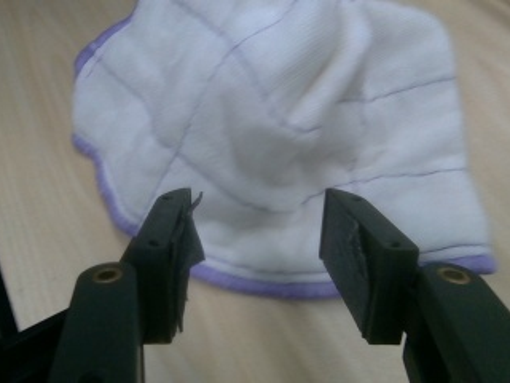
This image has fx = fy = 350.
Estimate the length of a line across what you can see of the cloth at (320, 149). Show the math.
Actual size ≈ 18.8 cm
Edges: (80, 149), (464, 149)
Size in pixels = 464 - 80 = 384 px
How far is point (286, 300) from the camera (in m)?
0.142
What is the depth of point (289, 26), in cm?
12.8
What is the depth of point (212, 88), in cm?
13.7
